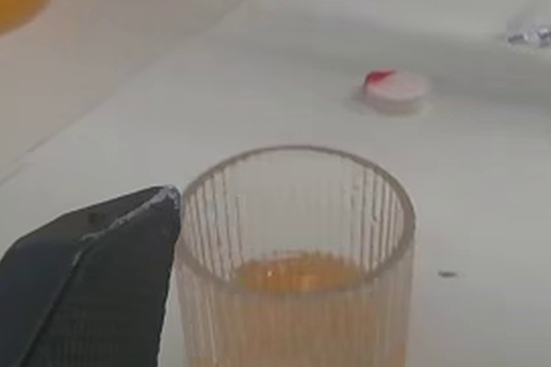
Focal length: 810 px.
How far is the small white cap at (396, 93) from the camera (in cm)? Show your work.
Actual size ≈ 3.7 cm
Edges: (363, 93), (430, 93)
Size in the image = 430 - 363 = 67 px
Distance from the camera = focal length × actual size / size in the image = 810 × 3.7 / 67 = 44.7 cm
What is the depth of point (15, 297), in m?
0.07
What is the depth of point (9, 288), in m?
0.07
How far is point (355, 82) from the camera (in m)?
0.47
